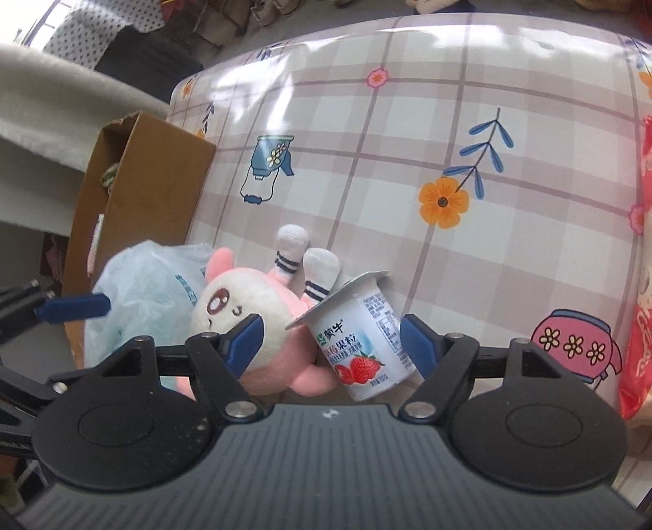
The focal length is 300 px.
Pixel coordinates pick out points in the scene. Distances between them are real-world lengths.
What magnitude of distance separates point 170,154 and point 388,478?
1.235 feet

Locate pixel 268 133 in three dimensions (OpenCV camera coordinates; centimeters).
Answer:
(-6.3, -12.0, 28.6)

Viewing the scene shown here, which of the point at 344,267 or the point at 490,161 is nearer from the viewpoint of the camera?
the point at 490,161

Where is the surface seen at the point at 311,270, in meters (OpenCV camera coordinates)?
(-0.013, 0.013, 0.218)

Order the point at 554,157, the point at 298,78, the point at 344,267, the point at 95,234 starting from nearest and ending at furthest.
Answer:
the point at 554,157, the point at 344,267, the point at 298,78, the point at 95,234

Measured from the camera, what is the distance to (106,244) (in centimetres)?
27.9

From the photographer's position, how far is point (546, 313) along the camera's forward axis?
0.489 ft

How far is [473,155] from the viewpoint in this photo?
0.18m

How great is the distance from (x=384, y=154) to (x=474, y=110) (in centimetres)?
7.8

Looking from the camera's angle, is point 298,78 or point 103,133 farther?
point 103,133

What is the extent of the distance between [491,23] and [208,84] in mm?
391

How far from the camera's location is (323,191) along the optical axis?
0.24 meters

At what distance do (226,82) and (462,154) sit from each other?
0.33 m

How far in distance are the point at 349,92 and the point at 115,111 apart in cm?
87.6

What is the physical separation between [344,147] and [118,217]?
0.863 ft

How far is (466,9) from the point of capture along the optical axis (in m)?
0.56

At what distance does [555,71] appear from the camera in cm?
14.9

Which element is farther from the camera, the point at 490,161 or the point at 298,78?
the point at 298,78

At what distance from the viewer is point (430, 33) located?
206mm

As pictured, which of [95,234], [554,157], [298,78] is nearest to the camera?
[554,157]

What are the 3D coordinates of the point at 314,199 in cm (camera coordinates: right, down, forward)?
(-1.3, -4.2, 24.4)

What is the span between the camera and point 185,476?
0.04m

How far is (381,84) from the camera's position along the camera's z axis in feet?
0.74
